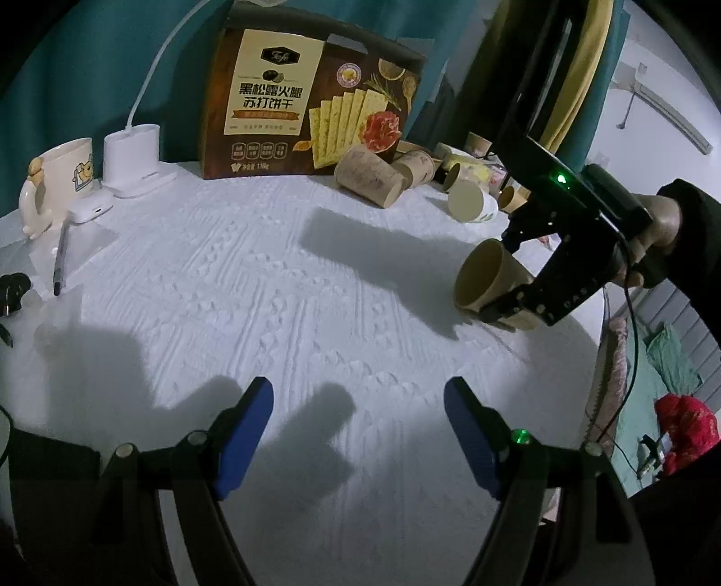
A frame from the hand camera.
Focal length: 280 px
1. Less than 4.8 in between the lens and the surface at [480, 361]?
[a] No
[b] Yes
a
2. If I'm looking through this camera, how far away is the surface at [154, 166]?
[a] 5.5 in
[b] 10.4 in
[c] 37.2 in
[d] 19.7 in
b
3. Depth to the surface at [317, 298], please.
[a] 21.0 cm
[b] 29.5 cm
a
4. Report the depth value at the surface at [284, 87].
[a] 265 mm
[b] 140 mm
a
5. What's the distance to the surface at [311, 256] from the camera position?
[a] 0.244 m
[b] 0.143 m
a
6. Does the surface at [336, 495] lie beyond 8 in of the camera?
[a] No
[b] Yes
a
